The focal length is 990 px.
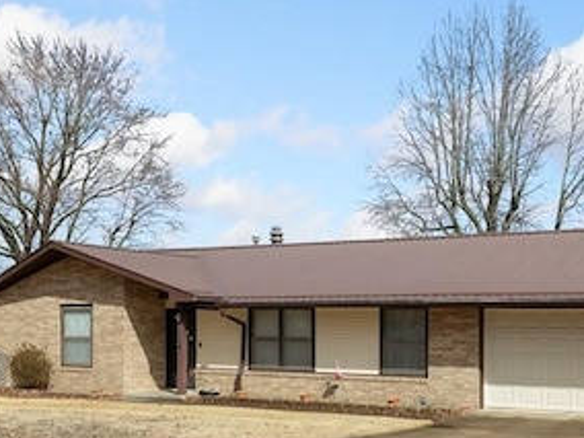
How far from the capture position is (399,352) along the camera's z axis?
22.9 m

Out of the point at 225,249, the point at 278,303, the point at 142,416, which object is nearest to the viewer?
the point at 142,416

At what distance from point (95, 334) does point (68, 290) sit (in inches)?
59.1

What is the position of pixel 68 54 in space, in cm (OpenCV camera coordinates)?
(-962, -705, 4339)

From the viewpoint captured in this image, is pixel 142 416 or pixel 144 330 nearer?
pixel 142 416

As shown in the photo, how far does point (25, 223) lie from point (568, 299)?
1111 inches

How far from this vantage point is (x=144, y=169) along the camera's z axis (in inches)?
1756

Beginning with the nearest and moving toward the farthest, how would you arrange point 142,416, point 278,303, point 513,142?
point 142,416 < point 278,303 < point 513,142

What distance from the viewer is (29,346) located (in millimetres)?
26952

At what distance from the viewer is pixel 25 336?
27249mm

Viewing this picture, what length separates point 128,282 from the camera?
84.4ft

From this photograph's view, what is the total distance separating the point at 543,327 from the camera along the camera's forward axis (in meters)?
21.3

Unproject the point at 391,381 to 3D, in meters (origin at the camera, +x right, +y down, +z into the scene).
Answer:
(2.30, 3.75, 22.78)

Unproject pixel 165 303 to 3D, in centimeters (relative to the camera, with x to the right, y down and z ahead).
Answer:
(-342, 229, 2680)

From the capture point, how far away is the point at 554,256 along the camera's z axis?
23.0m

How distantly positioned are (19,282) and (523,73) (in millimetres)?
22256

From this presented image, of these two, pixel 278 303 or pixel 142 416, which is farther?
pixel 278 303

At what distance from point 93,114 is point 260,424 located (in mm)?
27571

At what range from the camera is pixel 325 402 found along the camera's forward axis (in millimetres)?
23155

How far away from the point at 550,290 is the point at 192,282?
30.9 feet

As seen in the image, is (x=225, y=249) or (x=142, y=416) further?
(x=225, y=249)

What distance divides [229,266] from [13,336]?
20.7ft

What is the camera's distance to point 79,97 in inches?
1705
